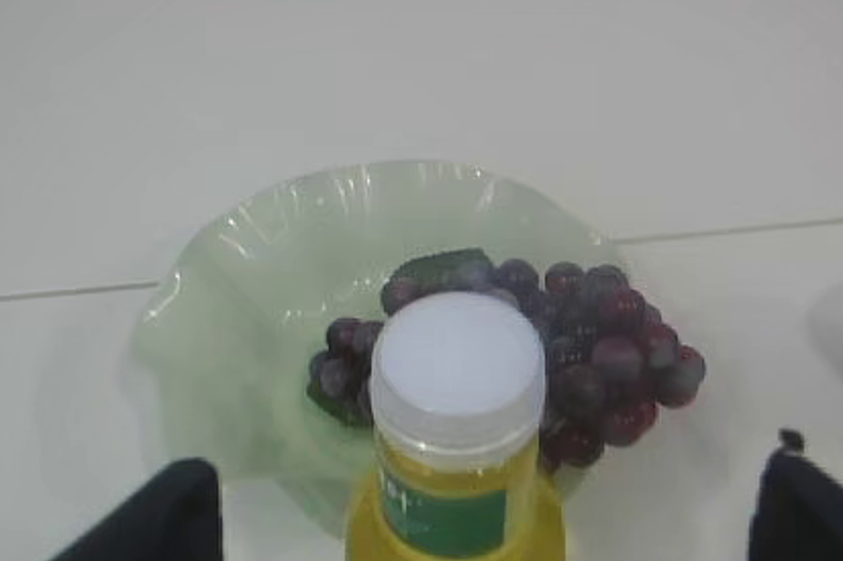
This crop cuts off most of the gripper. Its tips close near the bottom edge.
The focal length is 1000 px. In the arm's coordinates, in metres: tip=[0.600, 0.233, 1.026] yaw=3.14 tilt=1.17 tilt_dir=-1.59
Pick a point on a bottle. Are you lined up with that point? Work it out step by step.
Bottle: at (456, 543)
Spot straight below the gripper: below the picture
Error right in the picture ≈ 0.000 m
Error up in the picture ≈ 0.069 m
Picture right, in the arm's axes = (cos(yaw), sin(yaw)) = (cos(3.14), sin(3.14)) = (-1.000, 0.002)
Picture up, in the arm's axes = (-sin(yaw), cos(yaw)) = (-0.002, -1.000)
Move = error right · picture right + error up · picture up = 0.000 · (-1.000, 0.002) + 0.069 · (-0.002, -1.000) = (0.000, -0.069) m
New position = tip + move = (0.600, 0.233) + (0.000, -0.069) = (0.600, 0.164) m
Distance to move = √(0.000² + (-0.069)²) = 0.069 m
Lined up (within 0.02 m)? 0.069 ≥ 0.02, so no
